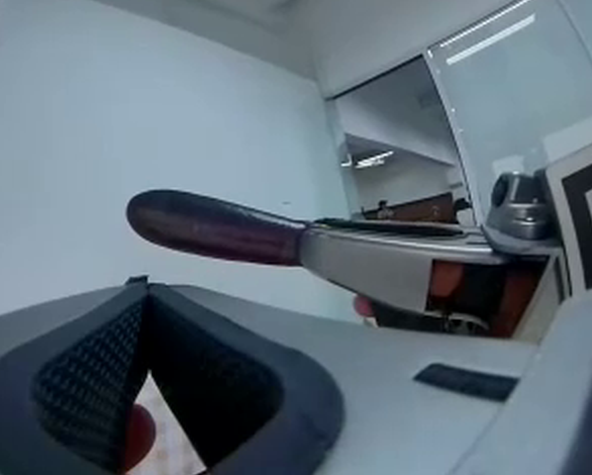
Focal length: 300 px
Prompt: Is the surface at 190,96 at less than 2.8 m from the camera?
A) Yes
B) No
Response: A)

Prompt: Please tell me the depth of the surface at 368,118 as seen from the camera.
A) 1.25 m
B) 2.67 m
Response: B)

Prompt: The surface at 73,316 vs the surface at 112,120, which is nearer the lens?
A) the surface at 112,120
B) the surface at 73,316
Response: B)

